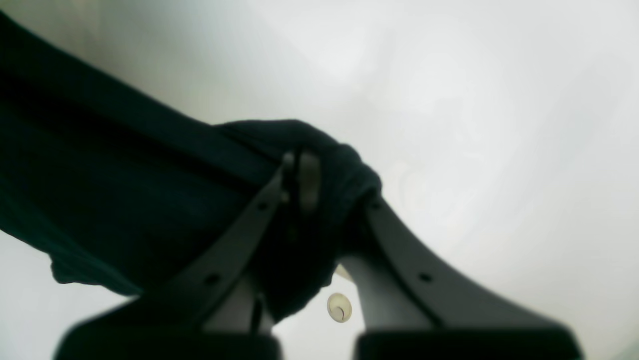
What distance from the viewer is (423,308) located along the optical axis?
0.169 feet
